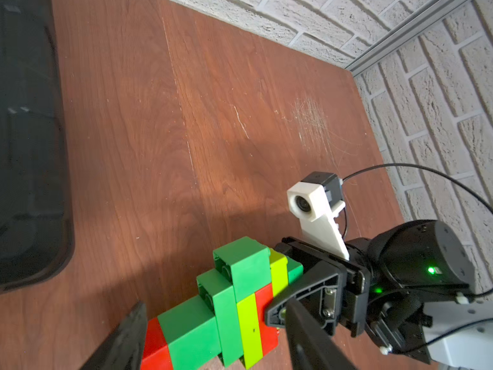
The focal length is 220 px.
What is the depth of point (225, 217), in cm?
27.5
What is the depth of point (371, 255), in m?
0.237
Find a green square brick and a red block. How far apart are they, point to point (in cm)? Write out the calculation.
Green square brick: pixel (187, 322), depth ≈ 16.1 cm
Red block: pixel (155, 354), depth ≈ 14.2 cm
Difference across the image ≈ 2.0 cm
Depth difference = 16.1 - 14.2 = 1.9 cm
Total distance = √(difference across the image² + depth difference²) = √(2.0² + 1.9²) = 2.8 cm
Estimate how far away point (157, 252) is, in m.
0.222
